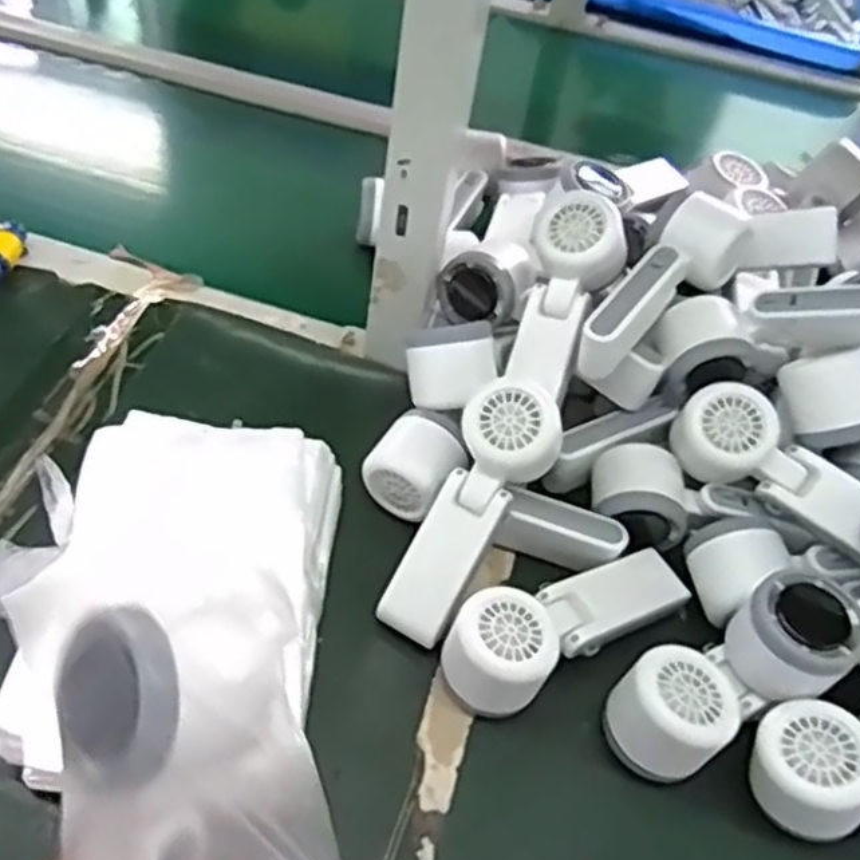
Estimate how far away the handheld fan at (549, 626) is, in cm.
51.6
